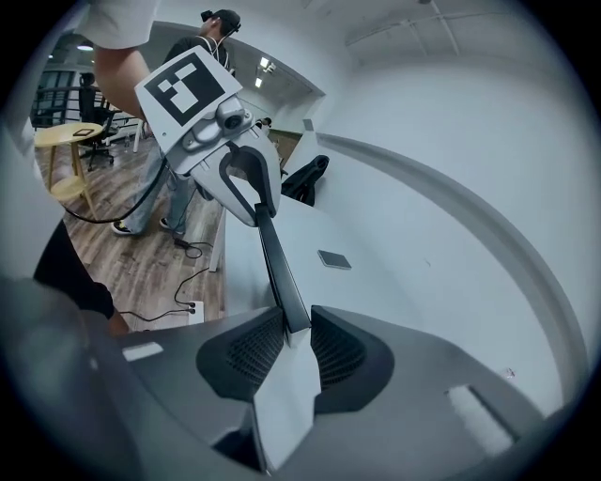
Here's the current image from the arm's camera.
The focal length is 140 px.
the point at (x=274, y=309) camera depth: 10.3 cm
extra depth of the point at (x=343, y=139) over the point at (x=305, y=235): 86.9 cm
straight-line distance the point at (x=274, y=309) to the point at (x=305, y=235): 51.0 cm
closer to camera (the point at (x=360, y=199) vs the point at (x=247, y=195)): the point at (x=247, y=195)
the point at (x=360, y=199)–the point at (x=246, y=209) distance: 132.1 cm
